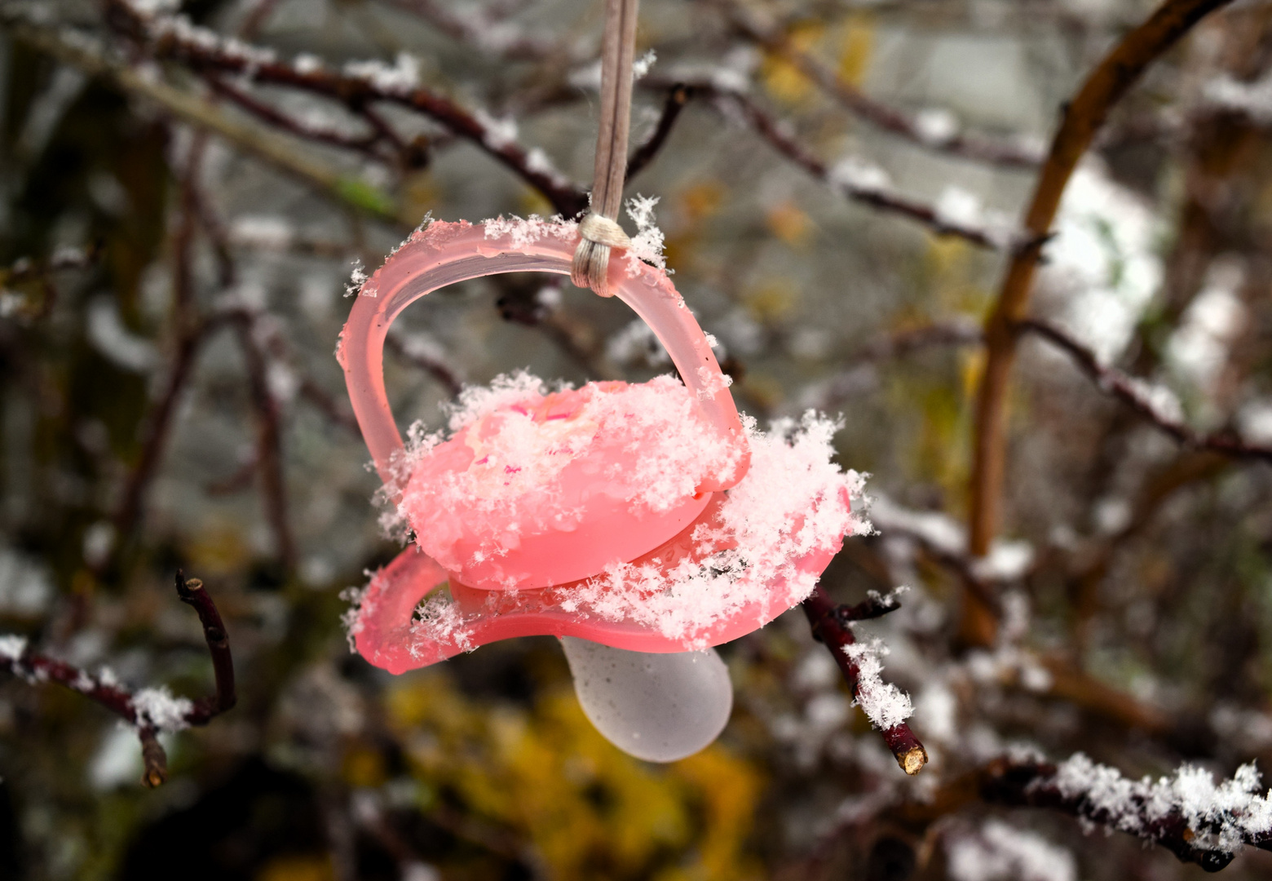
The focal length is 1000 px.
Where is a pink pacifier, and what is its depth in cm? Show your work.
Location: (589, 504)
Opposite edges: (352, 310), (742, 635)
Size in the image = sqrt((742 - 352)^2 + (635 - 310)^2) = 508 px
Physical size: about 4.4 cm
Depth = focal length * physical size / size in the image = 1000 * 4.4 / 508 = 8.7 cm
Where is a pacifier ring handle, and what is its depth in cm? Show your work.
Location: (500, 258)
Opposite edges: (355, 303), (706, 342)
Size in the image = sqrt((706 - 355)^2 + (342 - 303)^2) = 353 px
Physical size: about 3.0 cm
Depth = focal length * physical size / size in the image = 1000 * 3.0 / 353 = 8.5 cm
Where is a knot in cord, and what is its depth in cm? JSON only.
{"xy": [597, 252], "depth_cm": 8.2}
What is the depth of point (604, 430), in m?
0.087
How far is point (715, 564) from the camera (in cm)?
9.0
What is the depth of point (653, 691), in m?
0.095
